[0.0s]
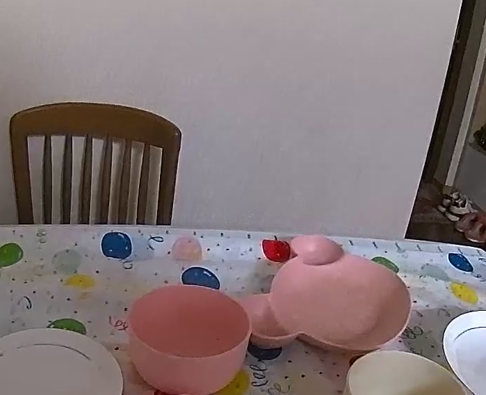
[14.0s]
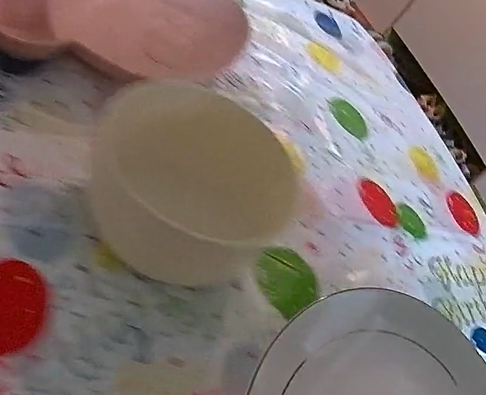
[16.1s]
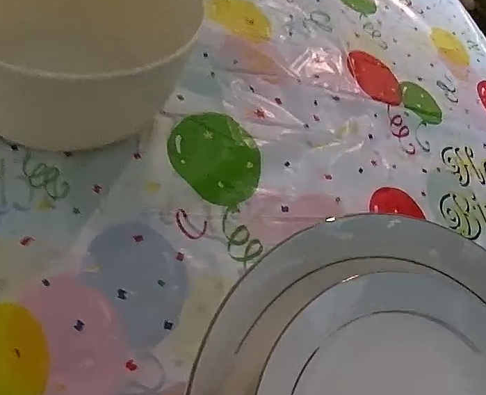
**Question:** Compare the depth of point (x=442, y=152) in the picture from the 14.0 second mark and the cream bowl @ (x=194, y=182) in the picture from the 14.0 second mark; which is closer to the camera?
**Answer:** the cream bowl @ (x=194, y=182) in the picture from the 14.0 second mark

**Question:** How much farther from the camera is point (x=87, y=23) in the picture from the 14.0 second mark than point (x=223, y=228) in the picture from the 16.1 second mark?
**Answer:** 0.15 meters

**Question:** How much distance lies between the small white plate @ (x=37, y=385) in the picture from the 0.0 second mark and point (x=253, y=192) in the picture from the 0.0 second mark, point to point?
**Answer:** approximately 1.08 meters

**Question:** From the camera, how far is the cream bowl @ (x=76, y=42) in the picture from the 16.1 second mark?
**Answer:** approximately 0.25 meters

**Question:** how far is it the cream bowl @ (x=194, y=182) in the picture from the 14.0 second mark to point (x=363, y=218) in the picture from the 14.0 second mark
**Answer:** approximately 0.15 meters

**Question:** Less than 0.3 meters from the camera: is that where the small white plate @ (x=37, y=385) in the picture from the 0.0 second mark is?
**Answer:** no

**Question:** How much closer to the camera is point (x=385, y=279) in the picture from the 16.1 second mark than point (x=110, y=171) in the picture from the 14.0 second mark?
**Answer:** 0.04 meters

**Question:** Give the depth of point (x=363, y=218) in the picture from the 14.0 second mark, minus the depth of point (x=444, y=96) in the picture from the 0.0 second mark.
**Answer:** -2.79 meters

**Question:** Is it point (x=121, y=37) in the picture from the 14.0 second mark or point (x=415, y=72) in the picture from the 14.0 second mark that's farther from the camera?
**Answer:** point (x=415, y=72) in the picture from the 14.0 second mark

